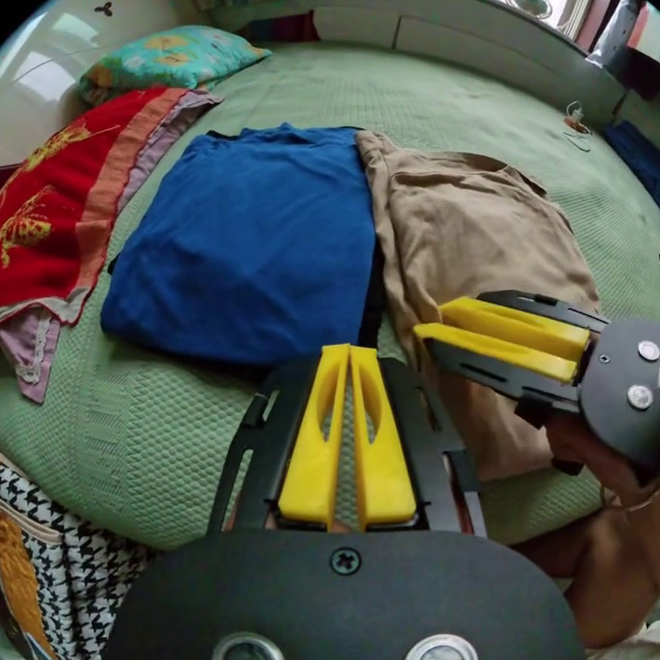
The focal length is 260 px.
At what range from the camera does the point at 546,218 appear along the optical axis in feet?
1.152

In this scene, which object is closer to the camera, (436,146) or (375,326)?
(375,326)

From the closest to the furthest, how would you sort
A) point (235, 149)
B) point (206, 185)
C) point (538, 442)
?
point (538, 442) < point (206, 185) < point (235, 149)

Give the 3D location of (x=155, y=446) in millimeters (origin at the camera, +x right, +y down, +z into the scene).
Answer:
(-192, 119, 229)

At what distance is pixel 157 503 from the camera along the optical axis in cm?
20.9

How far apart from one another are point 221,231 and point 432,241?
0.256 metres

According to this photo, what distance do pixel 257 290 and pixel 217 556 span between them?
240 mm

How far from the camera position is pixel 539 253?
1.050 ft

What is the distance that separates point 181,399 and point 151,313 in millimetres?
101

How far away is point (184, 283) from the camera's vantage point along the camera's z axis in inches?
10.40

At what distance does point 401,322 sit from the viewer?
0.901 ft

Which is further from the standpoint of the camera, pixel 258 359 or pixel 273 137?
pixel 273 137

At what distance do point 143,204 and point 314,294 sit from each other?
0.373 meters

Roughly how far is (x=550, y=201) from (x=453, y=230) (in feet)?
0.996

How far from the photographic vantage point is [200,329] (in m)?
0.259

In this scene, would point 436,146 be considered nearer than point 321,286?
No

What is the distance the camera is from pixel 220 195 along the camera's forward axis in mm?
303

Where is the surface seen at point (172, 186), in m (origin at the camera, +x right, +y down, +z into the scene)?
(-0.224, -0.208, 0.306)

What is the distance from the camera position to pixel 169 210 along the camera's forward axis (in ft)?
0.936

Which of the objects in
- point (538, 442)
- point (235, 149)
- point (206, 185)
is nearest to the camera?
point (538, 442)

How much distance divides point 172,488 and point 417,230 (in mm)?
411

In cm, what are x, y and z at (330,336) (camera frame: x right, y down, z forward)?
(0.0, 0.6, 24.9)

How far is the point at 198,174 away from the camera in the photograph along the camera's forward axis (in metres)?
0.322
